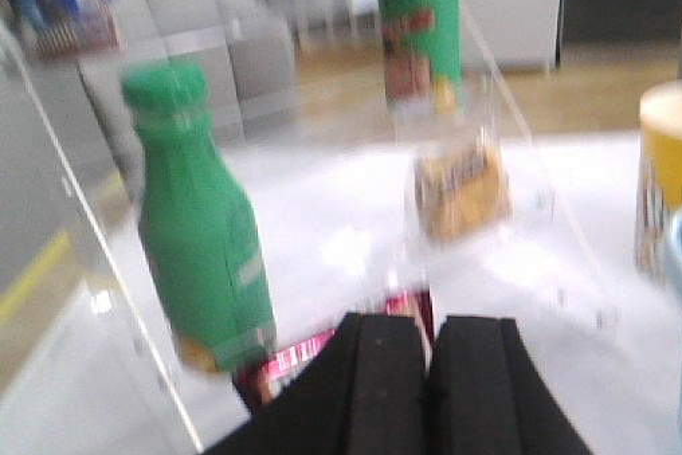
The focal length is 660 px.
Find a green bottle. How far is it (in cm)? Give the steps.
Position in the image: (198, 226)
Edges: (164, 61), (226, 370)
Size in the image = √((226 − 164)² + (370 − 61)²) = 315 px
Physical size ≈ 19.0 cm
Depth = focal length × physical size / size in the image = 660 × 19.0 / 315 = 39.8 cm
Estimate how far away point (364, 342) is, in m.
0.103
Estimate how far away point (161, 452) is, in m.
0.510
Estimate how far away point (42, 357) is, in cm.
60.3
